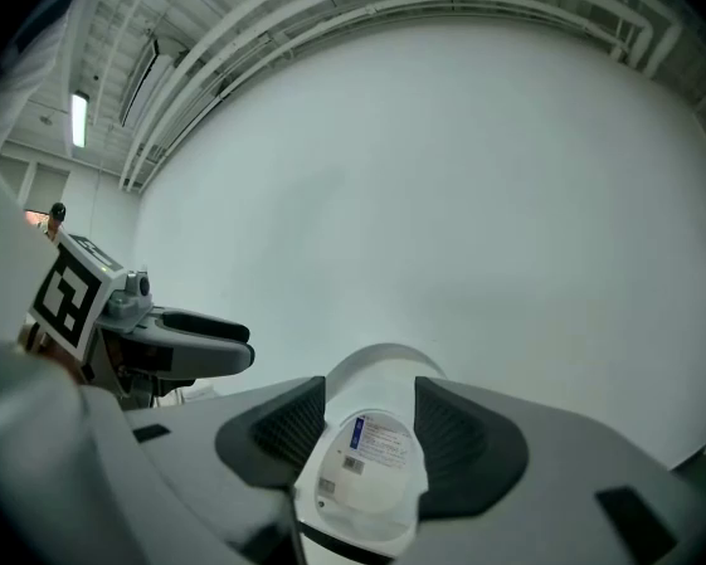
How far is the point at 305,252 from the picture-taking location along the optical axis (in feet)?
1.846

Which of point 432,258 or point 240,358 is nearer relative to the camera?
point 240,358

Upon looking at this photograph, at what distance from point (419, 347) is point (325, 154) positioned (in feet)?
2.154

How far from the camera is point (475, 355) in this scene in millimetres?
355

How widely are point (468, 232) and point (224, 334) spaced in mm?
493

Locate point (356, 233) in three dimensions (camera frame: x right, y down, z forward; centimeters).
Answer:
(0.9, -13.2, 50.1)

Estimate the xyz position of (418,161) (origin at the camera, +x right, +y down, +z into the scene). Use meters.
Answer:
(0.175, -0.333, 0.451)

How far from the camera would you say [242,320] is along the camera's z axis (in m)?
0.651

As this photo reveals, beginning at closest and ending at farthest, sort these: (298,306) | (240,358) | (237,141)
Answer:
(240,358)
(298,306)
(237,141)

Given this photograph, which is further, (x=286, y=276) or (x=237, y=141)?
(x=237, y=141)

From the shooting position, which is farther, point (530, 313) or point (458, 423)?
point (530, 313)

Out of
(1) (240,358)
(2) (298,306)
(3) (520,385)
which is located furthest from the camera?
(2) (298,306)

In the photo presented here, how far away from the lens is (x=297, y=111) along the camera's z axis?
0.688 meters

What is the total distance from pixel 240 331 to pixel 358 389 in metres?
0.302

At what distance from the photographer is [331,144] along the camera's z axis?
576 mm

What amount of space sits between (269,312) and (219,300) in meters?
0.325

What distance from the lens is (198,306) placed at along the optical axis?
808 mm

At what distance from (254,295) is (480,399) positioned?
69.6 centimetres

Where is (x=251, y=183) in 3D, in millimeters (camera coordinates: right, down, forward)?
(-448, -430, 728)

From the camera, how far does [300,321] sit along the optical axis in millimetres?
543

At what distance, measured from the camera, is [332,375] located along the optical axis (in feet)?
1.280

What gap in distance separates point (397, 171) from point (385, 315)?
389 millimetres

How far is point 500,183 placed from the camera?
14.24 inches
